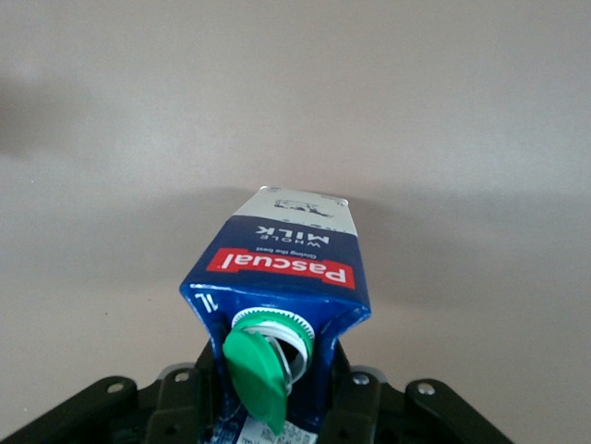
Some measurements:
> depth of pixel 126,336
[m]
0.400 m
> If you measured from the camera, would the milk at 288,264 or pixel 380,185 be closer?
The milk at 288,264
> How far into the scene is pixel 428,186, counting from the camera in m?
0.384 m
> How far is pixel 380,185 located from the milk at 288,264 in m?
0.273 m
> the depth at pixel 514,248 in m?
0.396 m
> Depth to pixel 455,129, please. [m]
0.376 m
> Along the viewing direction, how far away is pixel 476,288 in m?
0.401 m
